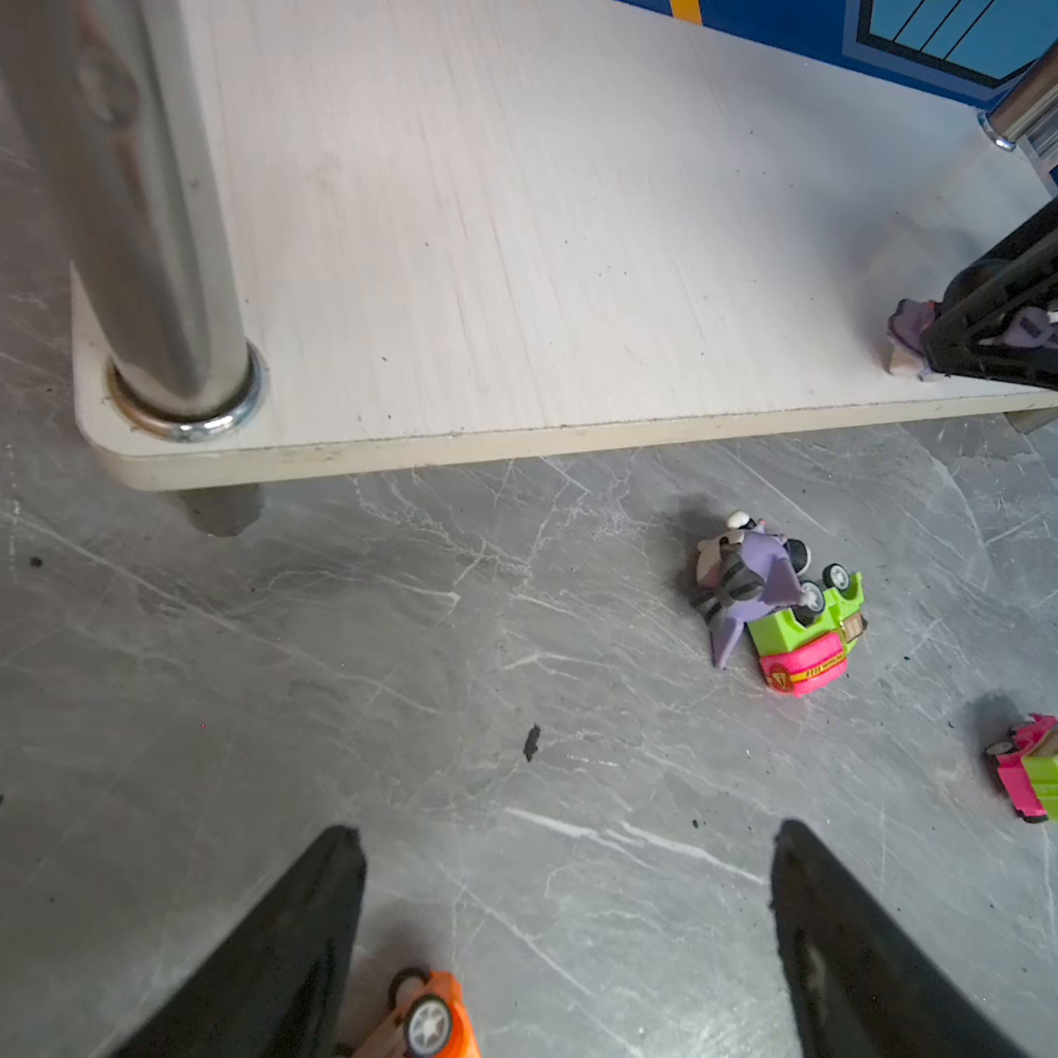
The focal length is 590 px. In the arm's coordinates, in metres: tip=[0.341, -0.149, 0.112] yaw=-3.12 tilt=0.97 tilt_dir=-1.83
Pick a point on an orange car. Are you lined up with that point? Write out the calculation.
Orange car: pixel (426, 1026)
Going straight down, the gripper lands at: (437, 844)
Gap right in the image ≈ -0.005 m
Gap up in the image ≈ -0.035 m
Image right, in the arm's axes = (cos(yaw), sin(yaw)) = (cos(-3.12), sin(-3.12)) = (-1.000, -0.022)
Image up, in the arm's axes = (-sin(yaw), cos(yaw)) = (0.022, -1.000)
Move = gap right * image right + gap up * image up = -0.005 * (-1.000, -0.022) + (-0.035) * (0.022, -1.000) = (0.004, 0.035) m
New position = tip + move = (0.341, -0.149) + (0.004, 0.035) = (0.345, -0.114) m
Length of the move = sqrt(0.004^2 + 0.035^2) = 0.035 m
Lined up (within 0.02 m)? 0.035 >= 0.02, so no
